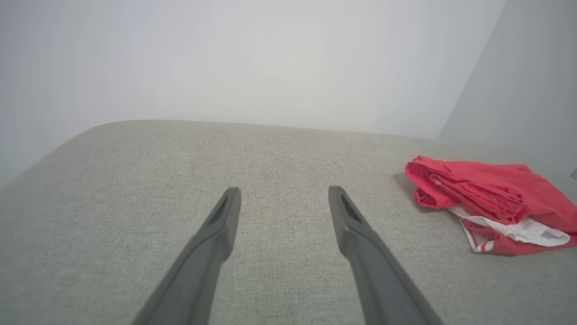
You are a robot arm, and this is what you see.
Q: distance between the garment at (x=491, y=203) and pixel (x=227, y=143)?

approx. 37.6 cm

What distance separates the garment at (x=491, y=203) from the camera?

approx. 24.9 cm

For this image, determine the depth of pixel (x=282, y=247).

approx. 21.7 cm

